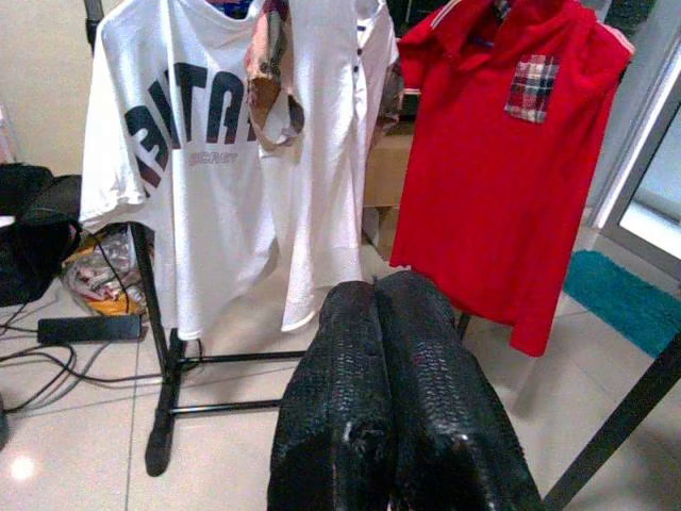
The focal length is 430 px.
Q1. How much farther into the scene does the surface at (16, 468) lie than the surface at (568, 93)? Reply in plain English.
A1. 20.6 centimeters behind.

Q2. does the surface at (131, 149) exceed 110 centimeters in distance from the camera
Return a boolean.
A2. False

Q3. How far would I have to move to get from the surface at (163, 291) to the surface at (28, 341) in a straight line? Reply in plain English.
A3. 60.5 centimeters or so.

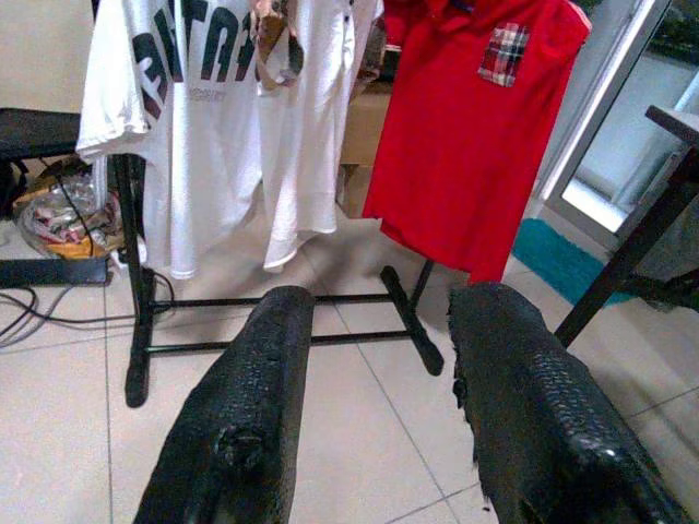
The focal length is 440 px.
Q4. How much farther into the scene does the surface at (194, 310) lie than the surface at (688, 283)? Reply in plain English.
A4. 41.5 centimeters behind.

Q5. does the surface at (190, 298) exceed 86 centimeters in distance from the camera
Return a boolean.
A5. True

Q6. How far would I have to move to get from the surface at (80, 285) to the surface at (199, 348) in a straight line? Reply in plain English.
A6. 36.2 centimeters or so.

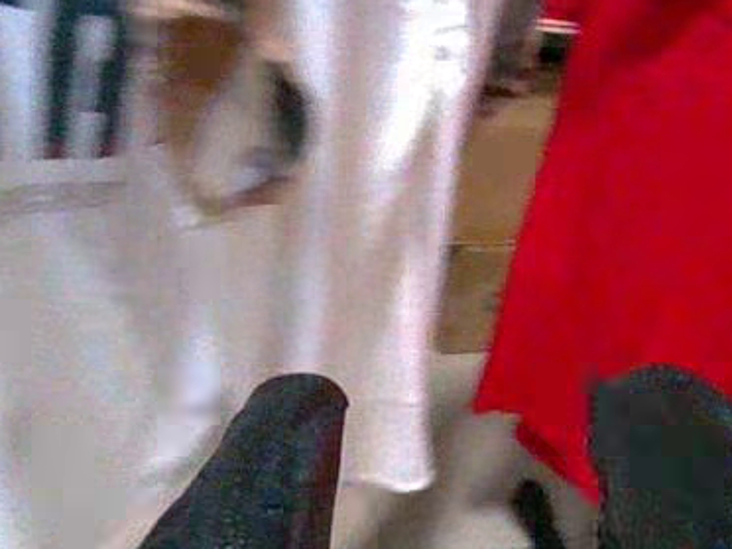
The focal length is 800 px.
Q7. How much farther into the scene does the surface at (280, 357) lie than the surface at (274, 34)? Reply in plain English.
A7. 14.2 centimeters behind.

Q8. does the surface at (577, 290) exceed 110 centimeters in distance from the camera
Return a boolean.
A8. False

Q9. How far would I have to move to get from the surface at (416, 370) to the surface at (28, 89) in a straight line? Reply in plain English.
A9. 32.0 centimeters or so.

